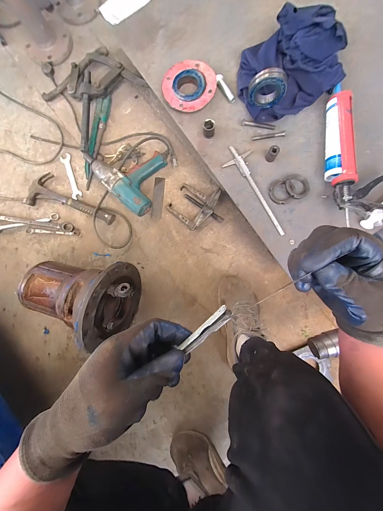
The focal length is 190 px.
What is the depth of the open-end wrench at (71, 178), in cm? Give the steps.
Opposite edges: (64, 155), (78, 198)
Physical span across the line of sight ≈ 16.5 cm
Apparent span = sqrt((78 - 64)^2 + (198 - 155)^2) = 45 px
Depth = focal length * physical span / apparent span = 190 * 16.5 / 45 = 69.7 cm
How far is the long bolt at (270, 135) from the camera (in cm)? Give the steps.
Opposite edges: (251, 139), (285, 133)
Physical span across the line of sight ≈ 9.9 cm
Apparent span = sqrt((285 - 251)^2 + (139 - 133)^2) = 35 px
Depth = focal length * physical span / apparent span = 190 * 9.9 / 35 = 53.7 cm
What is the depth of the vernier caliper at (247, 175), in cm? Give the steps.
Opposite edges: (224, 163), (284, 234)
Physical span across the line of sight ≈ 26.4 cm
Apparent span = sqrt((284 - 224)^2 + (234 - 163)^2) = 93 px
Depth = focal length * physical span / apparent span = 190 * 26.4 / 93 = 53.9 cm
